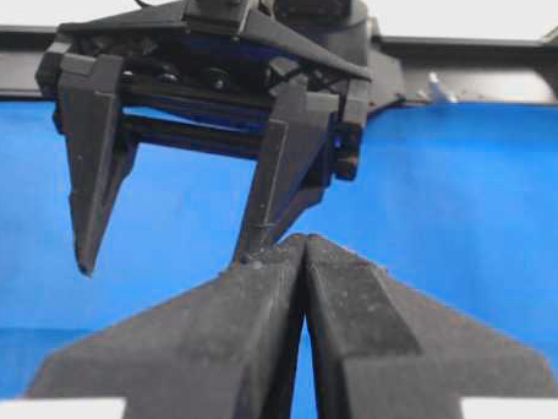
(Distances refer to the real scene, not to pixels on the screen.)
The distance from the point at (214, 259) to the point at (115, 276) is 7.0 centimeters.
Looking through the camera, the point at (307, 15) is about 75.3 centimeters away.
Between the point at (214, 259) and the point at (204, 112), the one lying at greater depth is the point at (214, 259).
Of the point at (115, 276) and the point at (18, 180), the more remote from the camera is the point at (18, 180).
